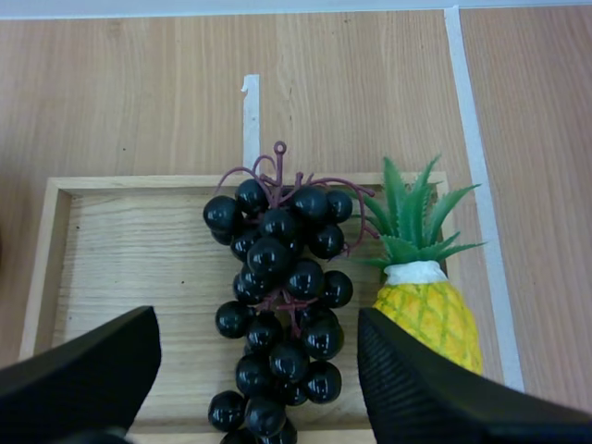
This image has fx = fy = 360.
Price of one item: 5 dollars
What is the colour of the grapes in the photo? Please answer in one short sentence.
The grapes are black.

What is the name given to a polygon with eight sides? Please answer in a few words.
An octagon

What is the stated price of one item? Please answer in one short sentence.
The stated price of one item is 5 dollars.

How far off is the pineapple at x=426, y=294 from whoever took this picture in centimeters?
17.7 cm

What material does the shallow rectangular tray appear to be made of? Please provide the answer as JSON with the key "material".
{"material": "wood"}

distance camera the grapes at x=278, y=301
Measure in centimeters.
20.1 cm

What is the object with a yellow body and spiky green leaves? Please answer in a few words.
A pineapple

